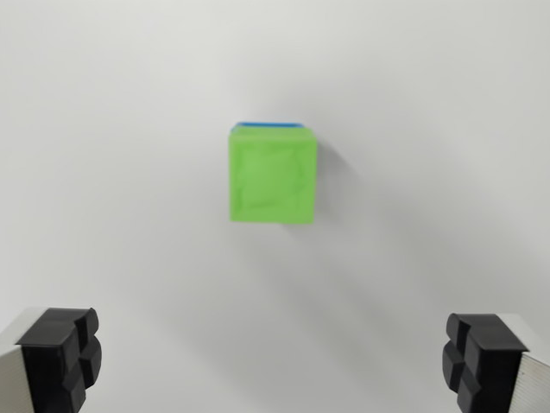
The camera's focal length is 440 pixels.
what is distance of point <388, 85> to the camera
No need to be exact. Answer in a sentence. From the viewpoint of this photo, point <388, 85> is 356 mm away.
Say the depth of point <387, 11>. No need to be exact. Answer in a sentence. Point <387, 11> has a depth from the camera of 341 mm.
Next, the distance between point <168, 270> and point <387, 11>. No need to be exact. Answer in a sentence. The segment joining point <168, 270> and point <387, 11> has a length of 286 mm.
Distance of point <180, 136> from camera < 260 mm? No.
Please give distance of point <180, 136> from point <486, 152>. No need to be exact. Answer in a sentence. As the crow flies, point <180, 136> to point <486, 152> is 258 mm.
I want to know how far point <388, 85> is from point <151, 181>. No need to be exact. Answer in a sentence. The distance separating point <388, 85> and point <151, 181> is roughly 215 mm.
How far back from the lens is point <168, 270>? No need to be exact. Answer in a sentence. Relative to the camera, point <168, 270> sits at a depth of 402 mm.
